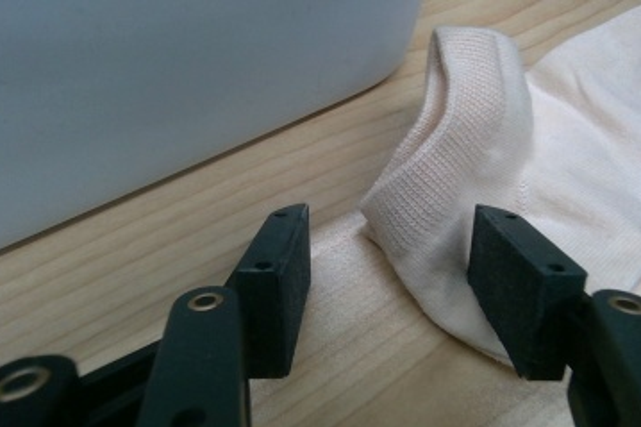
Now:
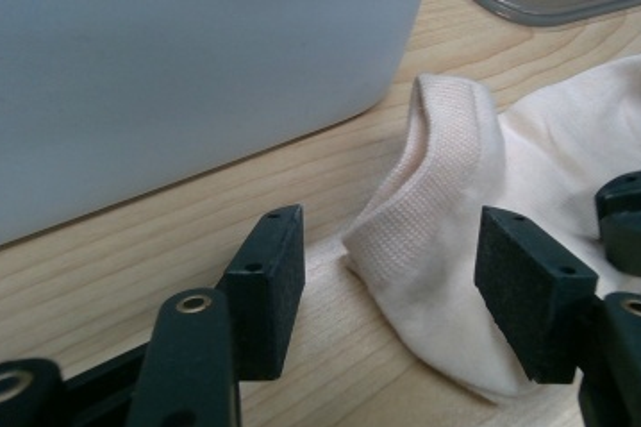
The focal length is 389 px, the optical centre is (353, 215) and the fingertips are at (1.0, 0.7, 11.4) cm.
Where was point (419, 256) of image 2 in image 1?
[440, 222]
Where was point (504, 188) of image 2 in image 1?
[532, 149]
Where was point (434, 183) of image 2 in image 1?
[455, 143]
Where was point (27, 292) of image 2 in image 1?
[54, 282]
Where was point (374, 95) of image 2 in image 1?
[390, 62]
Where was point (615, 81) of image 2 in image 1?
out of view
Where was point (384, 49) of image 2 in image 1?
[397, 10]
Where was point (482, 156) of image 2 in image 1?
[507, 112]
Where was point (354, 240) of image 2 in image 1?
[372, 206]
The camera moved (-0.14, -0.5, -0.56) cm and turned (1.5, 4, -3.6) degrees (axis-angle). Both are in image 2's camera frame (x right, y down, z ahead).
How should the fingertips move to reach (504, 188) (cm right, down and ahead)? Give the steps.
In image 1: (532, 149)
Lens distortion: small
Corrected for the turn = (532, 149) rotated by (-1.5, -4, 3.6) degrees = (503, 171)
Disparity in y = 171 - 188 = -17 px
Pixels from centre = 171 - 215 = -44 px
Depth = (focal length * move down - pixels from centre * move ahead) / disparity = (389 * (-0.5) - (-44) * (-0.56)) / (-17) = (-194.5 - 24.64) / (-17) = -219.14 / (-17) = 12.9 cm
Right of the camera = (x - centre x) * depth / focal length = (504 - 353) * 12.9 / 389 = 5.0 cm
Down from the camera = (y - centre y) * depth / focal length = (188 - 215) * 12.9 / 389 = -0.9 cm
Offset = (right, down, depth) - fingertips = (5.0, -0.9, 12.9) - (1.0, 0.7, 11.4) = (4.0, -1.6, 1.5) cm
Is that point where the fingertips would close? no
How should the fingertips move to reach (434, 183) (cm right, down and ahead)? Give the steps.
In image 1: (455, 143)
Lens distortion: small
Corrected for the turn = (455, 143) rotated by (-1.5, -4, 3.6) degrees = (430, 160)
Disparity in y = 160 - 183 = -23 px
Pixels from centre = 160 - 215 = -55 px
Depth = (focal length * move down - pixels from centre * move ahead) / disparity = (389 * (-0.5) - (-55) * (-0.56)) / (-23) = (-194.5 - 30.8) / (-23) = -225.3 / (-23) = 9.8 cm
Right of the camera = (x - centre x) * depth / focal length = (434 - 353) * 9.8 / 389 = 2.0 cm
Down from the camera = (y - centre y) * depth / focal length = (183 - 215) * 9.8 / 389 = -0.8 cm
Offset = (right, down, depth) - fingertips = (2.0, -0.8, 9.8) - (1.0, 0.7, 11.4) = (1.0, -1.5, -1.6) cm
Is that point where the fingertips would close? no
